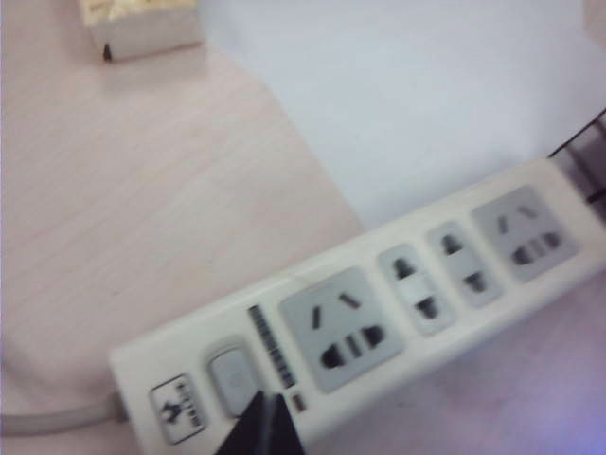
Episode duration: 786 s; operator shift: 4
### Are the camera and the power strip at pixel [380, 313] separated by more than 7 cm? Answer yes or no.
Yes.

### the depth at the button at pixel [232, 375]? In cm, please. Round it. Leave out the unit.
14

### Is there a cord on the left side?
Yes, a grey one

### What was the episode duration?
The episode lasted 786 s.

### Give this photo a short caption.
White power strip lying on a pale surface

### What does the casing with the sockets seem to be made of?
White plastic

